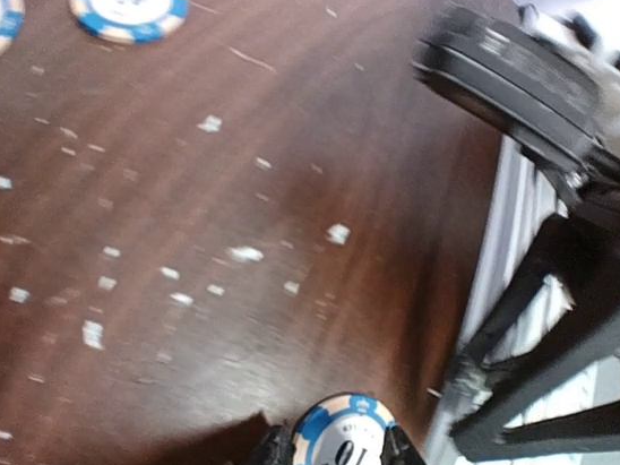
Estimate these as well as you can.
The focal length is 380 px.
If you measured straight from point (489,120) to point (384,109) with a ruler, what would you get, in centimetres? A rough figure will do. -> 7
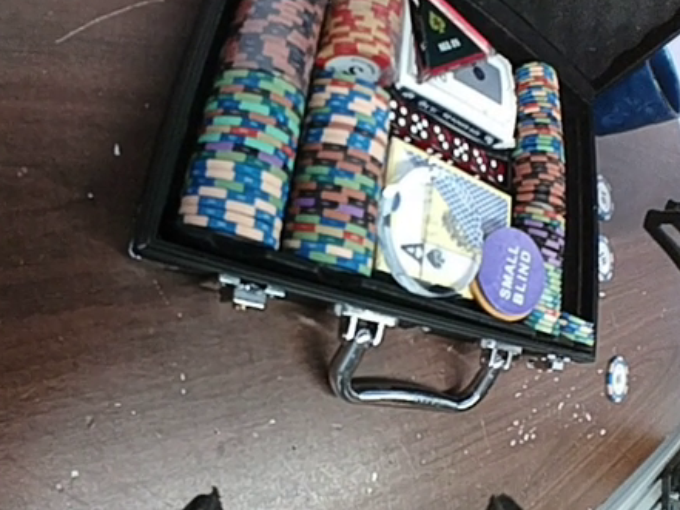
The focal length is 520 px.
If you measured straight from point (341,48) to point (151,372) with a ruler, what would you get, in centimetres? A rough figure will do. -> 16
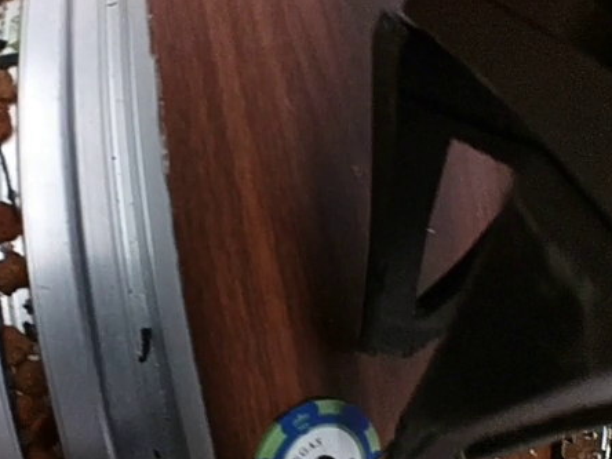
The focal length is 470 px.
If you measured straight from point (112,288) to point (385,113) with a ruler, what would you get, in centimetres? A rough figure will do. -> 6
